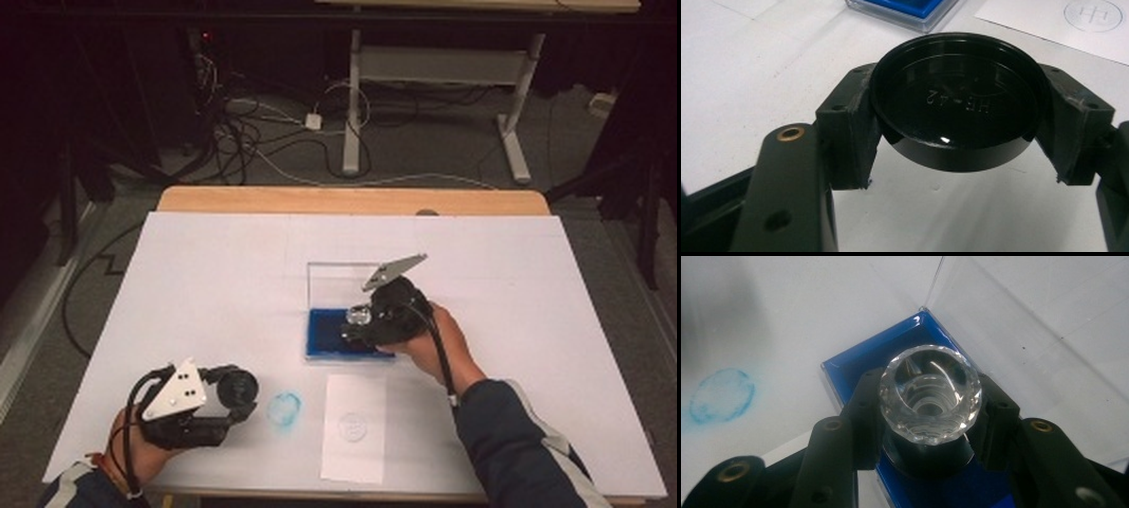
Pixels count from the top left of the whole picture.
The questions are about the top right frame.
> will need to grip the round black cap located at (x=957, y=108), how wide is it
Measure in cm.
5.8 centimetres
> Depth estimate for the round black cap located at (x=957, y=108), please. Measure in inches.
4.0 inches
